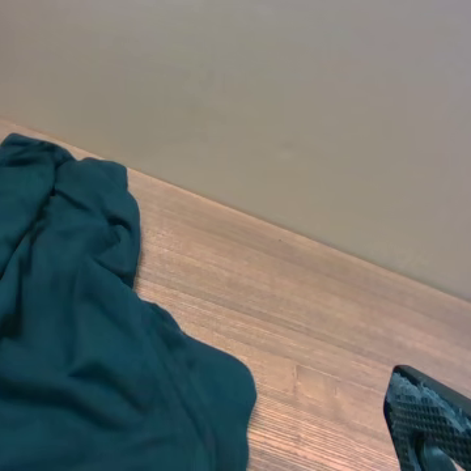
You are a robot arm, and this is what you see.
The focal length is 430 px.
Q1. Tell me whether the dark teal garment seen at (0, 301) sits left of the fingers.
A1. Yes

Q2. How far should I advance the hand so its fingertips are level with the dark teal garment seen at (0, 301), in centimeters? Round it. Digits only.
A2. 17

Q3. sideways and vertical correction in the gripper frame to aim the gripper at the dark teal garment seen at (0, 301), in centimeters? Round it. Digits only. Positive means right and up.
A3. (-13, -10)

